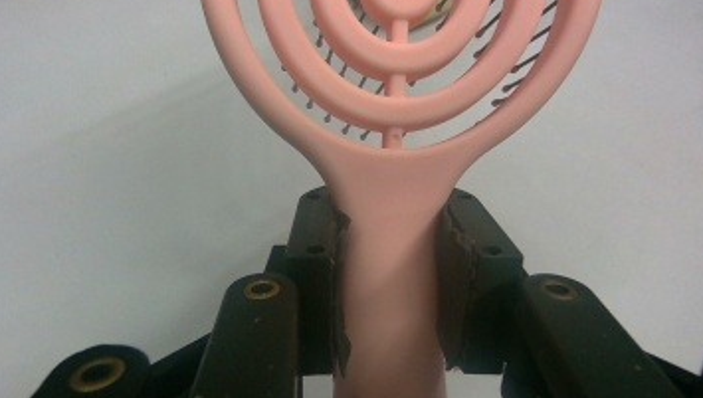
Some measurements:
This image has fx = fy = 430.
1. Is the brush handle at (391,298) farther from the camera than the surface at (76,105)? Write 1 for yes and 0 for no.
0
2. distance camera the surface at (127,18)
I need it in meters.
0.261 meters.
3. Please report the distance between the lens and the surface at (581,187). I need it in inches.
8.6 inches.
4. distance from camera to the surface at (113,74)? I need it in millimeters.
236 millimeters.
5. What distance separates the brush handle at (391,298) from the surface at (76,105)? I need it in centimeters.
21.3 centimeters.
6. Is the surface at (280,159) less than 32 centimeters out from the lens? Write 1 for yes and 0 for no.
1
